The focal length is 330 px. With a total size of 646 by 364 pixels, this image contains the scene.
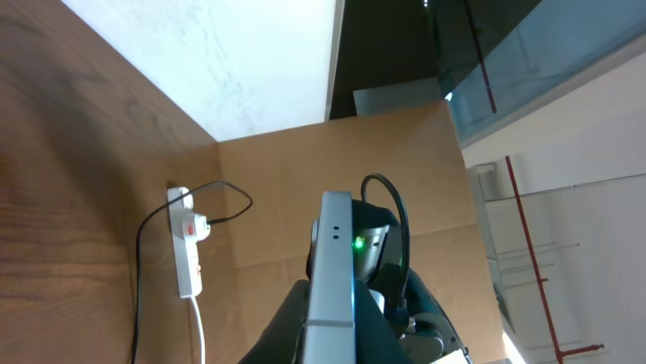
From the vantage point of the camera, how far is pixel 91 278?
0.380m

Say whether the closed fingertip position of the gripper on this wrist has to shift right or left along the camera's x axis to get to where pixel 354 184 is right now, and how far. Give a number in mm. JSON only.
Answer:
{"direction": "right", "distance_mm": 94}

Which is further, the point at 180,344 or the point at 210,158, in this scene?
the point at 210,158

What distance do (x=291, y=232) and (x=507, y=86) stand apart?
80.16 inches

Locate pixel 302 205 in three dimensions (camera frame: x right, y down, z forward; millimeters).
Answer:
(-72, 73, 1033)

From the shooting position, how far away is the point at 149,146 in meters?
0.585

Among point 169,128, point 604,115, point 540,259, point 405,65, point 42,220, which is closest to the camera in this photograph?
point 42,220

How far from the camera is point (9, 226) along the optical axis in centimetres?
28.8

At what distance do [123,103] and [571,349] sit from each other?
3857 mm

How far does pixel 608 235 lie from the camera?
2.808m

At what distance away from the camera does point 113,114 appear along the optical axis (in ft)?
1.586

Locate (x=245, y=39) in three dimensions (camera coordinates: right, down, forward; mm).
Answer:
(-136, -244, 561)

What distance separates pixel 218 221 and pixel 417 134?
0.662 m

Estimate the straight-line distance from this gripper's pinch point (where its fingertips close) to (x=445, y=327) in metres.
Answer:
0.224

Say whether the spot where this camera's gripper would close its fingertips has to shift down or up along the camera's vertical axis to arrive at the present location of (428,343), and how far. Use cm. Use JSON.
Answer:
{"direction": "down", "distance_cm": 9.6}

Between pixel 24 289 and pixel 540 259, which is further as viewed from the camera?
pixel 540 259

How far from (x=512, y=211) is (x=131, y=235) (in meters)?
3.394

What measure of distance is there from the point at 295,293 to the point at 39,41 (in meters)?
0.455

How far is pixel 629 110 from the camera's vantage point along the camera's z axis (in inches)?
70.73

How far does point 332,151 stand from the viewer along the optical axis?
105.2 cm

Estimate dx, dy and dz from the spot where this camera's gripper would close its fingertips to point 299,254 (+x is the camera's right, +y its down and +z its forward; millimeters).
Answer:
(-79, 188, 919)

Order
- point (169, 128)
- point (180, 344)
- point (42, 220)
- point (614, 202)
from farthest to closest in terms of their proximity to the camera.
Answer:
point (614, 202) → point (169, 128) → point (180, 344) → point (42, 220)

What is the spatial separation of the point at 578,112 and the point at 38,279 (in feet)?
7.730

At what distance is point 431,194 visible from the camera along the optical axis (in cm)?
102.7

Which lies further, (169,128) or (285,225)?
(285,225)

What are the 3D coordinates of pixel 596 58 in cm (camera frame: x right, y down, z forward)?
(108.6, -49.7, 130.2)

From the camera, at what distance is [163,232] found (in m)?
0.583
